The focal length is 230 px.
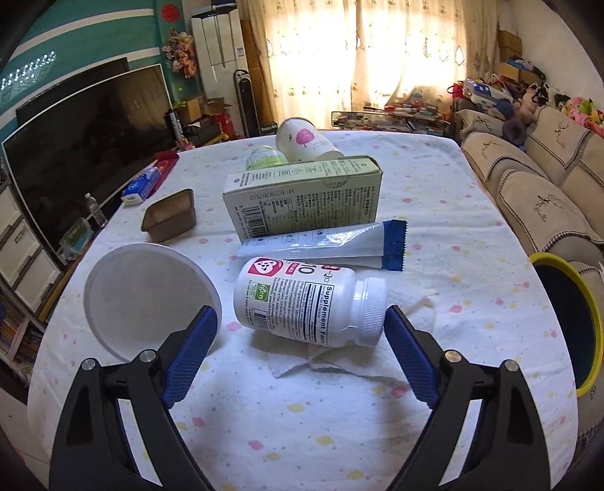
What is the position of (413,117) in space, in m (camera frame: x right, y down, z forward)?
(1.134, -1.305, 1.867)

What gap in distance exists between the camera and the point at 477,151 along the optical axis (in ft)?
3.940

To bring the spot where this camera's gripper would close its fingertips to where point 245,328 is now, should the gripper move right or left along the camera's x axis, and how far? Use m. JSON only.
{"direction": "left", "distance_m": 0.040}

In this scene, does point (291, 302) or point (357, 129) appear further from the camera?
point (357, 129)

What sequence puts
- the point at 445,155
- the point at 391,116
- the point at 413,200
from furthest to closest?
the point at 391,116, the point at 445,155, the point at 413,200

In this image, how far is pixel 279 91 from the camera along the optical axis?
228.6 cm

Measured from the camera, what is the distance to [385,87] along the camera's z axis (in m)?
2.001

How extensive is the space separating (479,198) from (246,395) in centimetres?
32.7

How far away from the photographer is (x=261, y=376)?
0.420 feet

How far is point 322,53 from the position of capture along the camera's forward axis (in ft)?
6.143

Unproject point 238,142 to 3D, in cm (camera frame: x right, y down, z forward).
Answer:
(-11.4, -19.2, 38.7)

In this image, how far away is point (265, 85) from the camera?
7.296 ft

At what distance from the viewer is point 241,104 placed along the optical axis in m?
1.943

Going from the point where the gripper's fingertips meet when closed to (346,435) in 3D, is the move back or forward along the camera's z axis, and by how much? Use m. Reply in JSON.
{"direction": "back", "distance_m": 0.033}

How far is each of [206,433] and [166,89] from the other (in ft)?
7.381

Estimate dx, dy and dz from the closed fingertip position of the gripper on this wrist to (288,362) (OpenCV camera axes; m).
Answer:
(-0.008, 0.035, 0.004)

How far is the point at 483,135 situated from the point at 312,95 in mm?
1870

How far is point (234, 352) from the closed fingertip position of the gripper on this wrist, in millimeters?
58

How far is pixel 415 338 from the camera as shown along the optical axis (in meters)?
0.074

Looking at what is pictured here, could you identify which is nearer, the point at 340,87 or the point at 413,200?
the point at 413,200

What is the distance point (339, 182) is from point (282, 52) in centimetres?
279.4

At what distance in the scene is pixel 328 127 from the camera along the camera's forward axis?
2.416 m

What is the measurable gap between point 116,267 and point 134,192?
0.296 metres

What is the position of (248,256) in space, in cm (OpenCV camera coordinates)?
(-3.7, 0.7, 16.5)

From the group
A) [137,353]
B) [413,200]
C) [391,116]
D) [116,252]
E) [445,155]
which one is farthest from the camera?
[391,116]

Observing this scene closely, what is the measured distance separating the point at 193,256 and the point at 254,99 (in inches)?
96.80

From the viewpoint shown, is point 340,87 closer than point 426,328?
No
